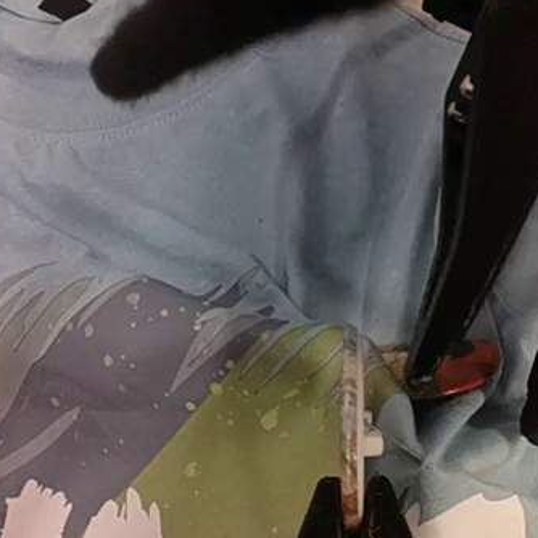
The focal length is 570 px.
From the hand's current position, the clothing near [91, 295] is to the left.
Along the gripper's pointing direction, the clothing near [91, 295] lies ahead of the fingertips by 3 inches.
